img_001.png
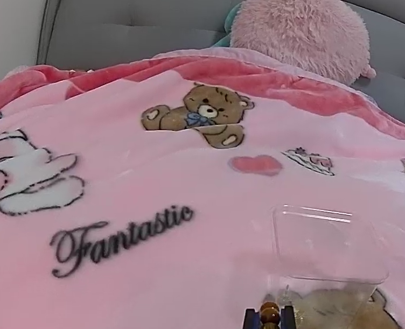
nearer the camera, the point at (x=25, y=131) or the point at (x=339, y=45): point at (x=25, y=131)
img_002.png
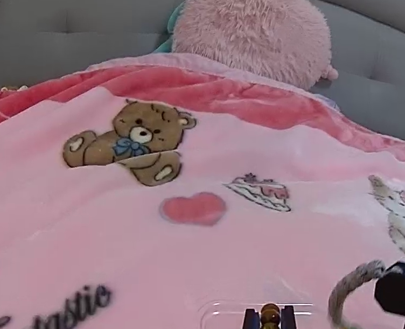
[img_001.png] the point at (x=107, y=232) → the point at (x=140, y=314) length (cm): 10.1
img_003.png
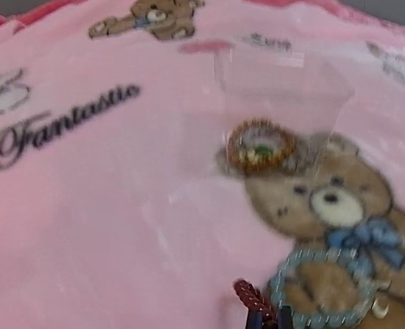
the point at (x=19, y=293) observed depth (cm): 16.4
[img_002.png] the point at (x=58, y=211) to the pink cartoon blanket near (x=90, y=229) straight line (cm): 5.2
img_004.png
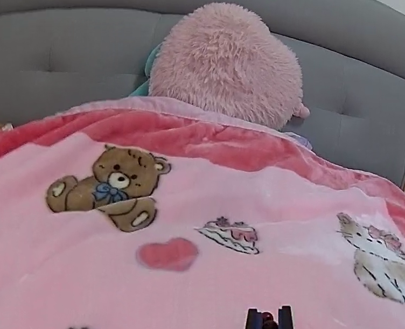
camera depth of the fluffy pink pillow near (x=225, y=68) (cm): 77.0
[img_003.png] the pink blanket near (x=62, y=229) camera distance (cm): 20.2
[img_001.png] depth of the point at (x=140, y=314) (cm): 24.6
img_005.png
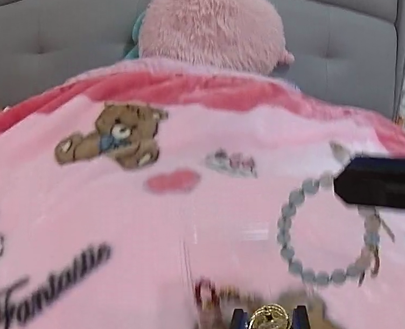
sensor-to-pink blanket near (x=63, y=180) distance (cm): 45.9
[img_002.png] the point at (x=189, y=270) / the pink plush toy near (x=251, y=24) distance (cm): 59.9
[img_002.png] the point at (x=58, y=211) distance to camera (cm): 35.3
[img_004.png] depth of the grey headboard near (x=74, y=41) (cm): 86.7
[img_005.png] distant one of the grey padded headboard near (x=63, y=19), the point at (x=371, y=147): grey padded headboard near (x=63, y=19)
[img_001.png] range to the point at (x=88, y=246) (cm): 29.9
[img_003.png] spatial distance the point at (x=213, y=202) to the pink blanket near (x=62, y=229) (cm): 10.4
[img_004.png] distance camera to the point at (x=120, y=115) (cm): 65.4
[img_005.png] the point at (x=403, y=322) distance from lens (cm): 25.3
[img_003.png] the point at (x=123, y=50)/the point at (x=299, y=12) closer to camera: point at (x=123, y=50)
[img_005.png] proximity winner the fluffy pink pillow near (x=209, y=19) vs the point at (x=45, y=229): point at (x=45, y=229)
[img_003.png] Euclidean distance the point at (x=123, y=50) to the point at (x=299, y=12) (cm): 37.3
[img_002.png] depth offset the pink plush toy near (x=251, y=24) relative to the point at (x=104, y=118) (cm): 17.0
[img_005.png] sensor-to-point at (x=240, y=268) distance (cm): 32.9
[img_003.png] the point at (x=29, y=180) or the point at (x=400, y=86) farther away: point at (x=400, y=86)
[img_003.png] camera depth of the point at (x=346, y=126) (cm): 31.5
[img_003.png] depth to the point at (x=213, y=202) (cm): 22.5
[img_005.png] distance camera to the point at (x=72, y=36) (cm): 88.3
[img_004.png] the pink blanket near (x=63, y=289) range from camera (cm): 32.4
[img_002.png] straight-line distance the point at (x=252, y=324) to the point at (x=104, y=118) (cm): 49.6
